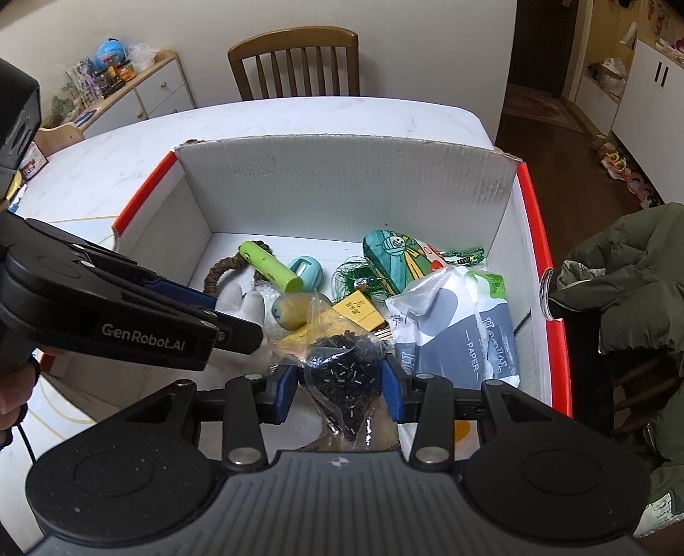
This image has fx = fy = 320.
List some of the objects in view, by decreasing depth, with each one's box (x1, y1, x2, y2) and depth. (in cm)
white drawer cabinet: [149, 86, 193, 118]; 103.8 cm
white drawer cabinet: [136, 60, 184, 114]; 87.3 cm
wooden chair: [227, 26, 360, 101]; 79.5 cm
white drawer cabinet: [83, 90, 146, 139]; 77.5 cm
brown braided hair tie: [203, 240, 272, 297]; 27.5 cm
teal plastic object: [289, 256, 323, 292]; 25.5 cm
white cardboard box: [29, 134, 571, 455]; 25.2 cm
green cylinder: [239, 241, 303, 293]; 23.3 cm
small yellow box: [284, 291, 385, 343]; 21.4 cm
white tissue paper pack: [386, 266, 519, 389]; 16.3 cm

